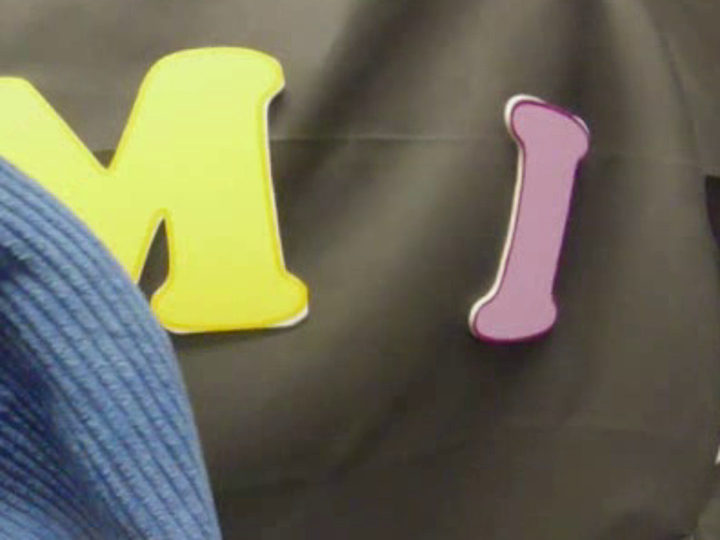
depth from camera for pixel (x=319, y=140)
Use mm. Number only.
539
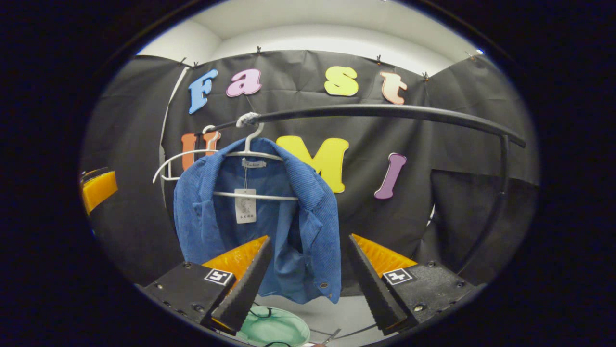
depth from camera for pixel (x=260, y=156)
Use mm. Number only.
279
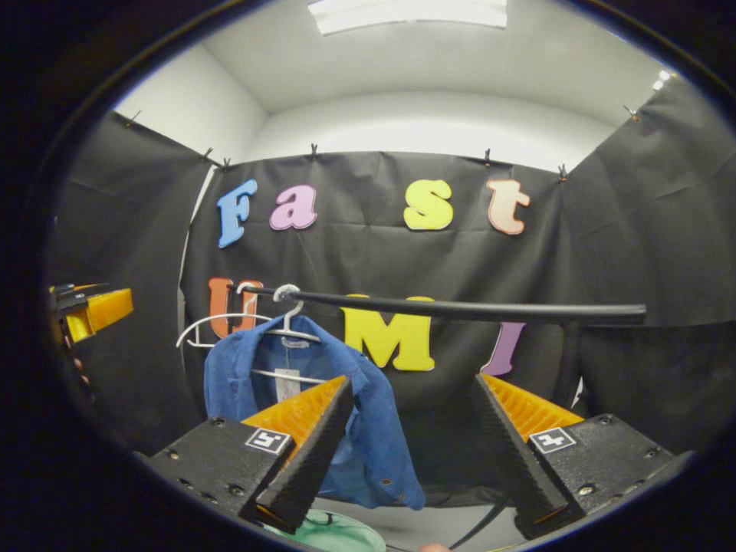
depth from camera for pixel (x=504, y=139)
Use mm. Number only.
1275
